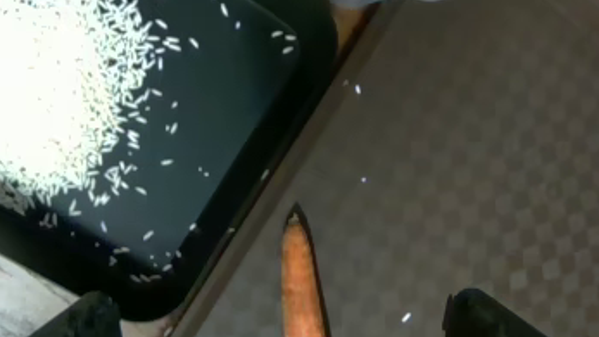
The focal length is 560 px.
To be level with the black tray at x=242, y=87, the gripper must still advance 227mm.
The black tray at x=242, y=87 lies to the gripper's left.
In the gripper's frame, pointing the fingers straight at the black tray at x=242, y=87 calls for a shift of 20mm left and 51mm down.
